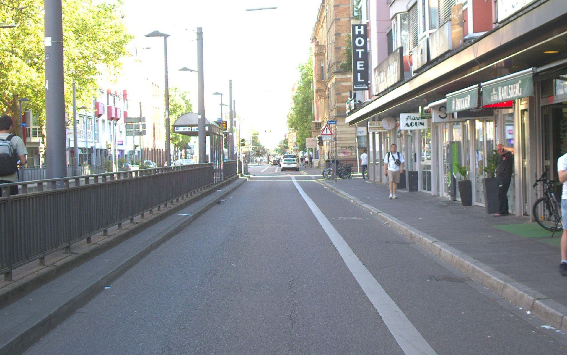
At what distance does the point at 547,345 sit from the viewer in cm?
823

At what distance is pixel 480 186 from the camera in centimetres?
2615

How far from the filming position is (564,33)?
14574 millimetres

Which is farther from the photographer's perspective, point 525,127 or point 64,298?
point 525,127

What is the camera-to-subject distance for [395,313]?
986 cm

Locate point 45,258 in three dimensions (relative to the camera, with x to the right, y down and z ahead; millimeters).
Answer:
(-2692, 955, 11553)

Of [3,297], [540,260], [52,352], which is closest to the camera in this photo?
[52,352]

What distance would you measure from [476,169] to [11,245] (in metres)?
19.2

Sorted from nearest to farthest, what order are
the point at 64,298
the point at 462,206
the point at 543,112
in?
1. the point at 64,298
2. the point at 543,112
3. the point at 462,206

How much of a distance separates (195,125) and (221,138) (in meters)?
1.22

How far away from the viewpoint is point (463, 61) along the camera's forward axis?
72.5ft

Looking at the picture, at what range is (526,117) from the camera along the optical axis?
833 inches

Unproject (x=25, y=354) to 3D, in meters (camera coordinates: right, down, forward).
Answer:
(-1.96, 1.37, 7.74)

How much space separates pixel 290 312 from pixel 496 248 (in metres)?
5.87

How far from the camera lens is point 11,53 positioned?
70398mm

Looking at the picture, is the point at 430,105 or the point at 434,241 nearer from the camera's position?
the point at 434,241

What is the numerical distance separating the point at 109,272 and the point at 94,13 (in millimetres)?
65137

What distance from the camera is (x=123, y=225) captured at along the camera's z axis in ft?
55.8

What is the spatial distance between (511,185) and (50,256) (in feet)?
41.8

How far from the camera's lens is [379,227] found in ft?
68.1

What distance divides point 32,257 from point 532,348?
17.4 feet

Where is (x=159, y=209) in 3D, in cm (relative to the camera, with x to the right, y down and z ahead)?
(-258, 74, 2136)

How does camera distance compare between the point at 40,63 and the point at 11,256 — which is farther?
the point at 40,63
